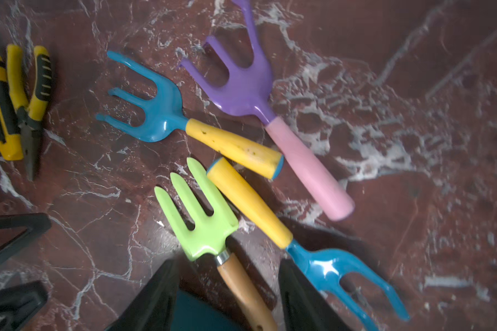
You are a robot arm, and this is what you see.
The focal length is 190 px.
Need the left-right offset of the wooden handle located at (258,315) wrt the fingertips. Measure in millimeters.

Probably 30 mm right.

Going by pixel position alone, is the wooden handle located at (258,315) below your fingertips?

Yes.

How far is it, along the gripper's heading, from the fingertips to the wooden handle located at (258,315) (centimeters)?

The wooden handle located at (258,315) is 3.7 cm ahead.

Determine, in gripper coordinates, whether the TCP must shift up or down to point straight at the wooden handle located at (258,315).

In the tool frame, pointing straight at the wooden handle located at (258,315) requires the gripper to move down.

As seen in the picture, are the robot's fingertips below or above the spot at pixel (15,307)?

In the picture, the robot's fingertips are above the spot at pixel (15,307).

